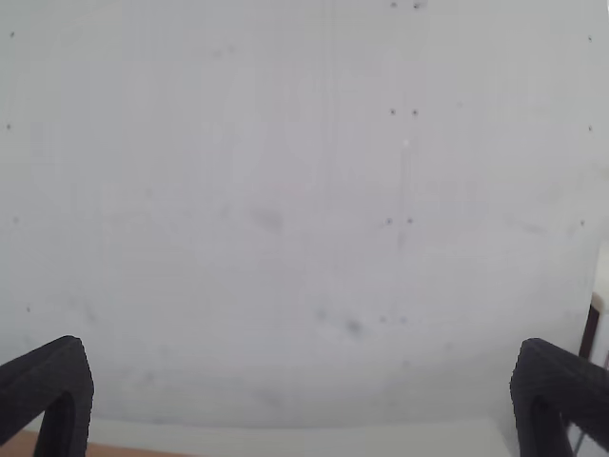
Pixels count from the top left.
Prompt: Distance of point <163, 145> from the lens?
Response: approximately 71.4 centimetres

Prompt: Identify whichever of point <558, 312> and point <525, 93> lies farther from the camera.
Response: point <558, 312>

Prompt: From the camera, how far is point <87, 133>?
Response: approximately 69.8 centimetres

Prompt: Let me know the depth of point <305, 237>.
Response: approximately 76.7 centimetres

